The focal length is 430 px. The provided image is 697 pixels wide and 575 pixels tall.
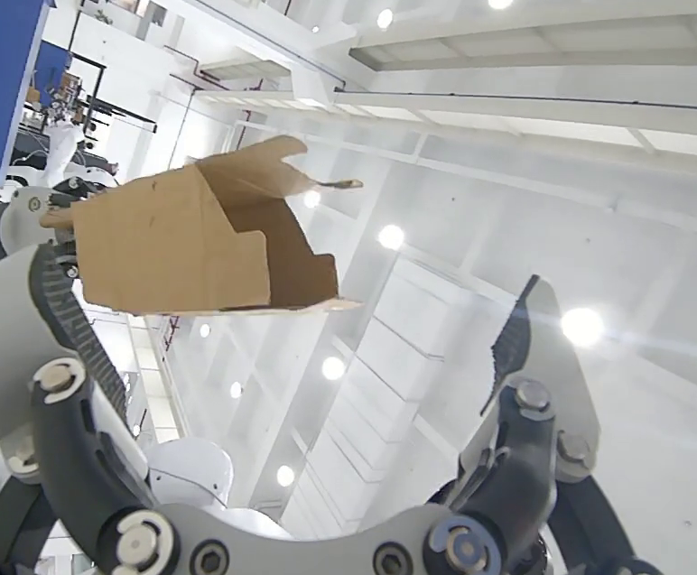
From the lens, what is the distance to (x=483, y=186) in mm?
4739

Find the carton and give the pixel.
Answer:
(161,255)

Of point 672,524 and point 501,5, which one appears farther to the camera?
point 501,5

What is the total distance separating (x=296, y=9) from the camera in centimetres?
666.1

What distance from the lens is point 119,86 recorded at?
21.919 feet

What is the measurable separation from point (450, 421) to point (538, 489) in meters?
5.122

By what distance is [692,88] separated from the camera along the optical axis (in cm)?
325.0

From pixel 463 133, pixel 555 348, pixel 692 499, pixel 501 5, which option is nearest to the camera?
pixel 555 348

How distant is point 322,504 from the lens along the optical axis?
19.132 feet

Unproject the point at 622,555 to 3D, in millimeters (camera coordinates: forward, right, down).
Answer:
(76, 45, 44)

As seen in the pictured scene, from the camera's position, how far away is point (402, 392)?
5.072 m

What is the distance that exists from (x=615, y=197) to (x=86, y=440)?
4.443 meters

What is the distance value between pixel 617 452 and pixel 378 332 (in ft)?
8.625

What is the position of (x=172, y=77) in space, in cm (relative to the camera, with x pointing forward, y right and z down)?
(709.8, -308.2, -372.0)

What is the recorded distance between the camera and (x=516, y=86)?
425.9 cm

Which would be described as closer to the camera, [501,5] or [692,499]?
[692,499]

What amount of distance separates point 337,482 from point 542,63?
528.3 centimetres

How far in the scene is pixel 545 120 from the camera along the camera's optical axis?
3.805 meters
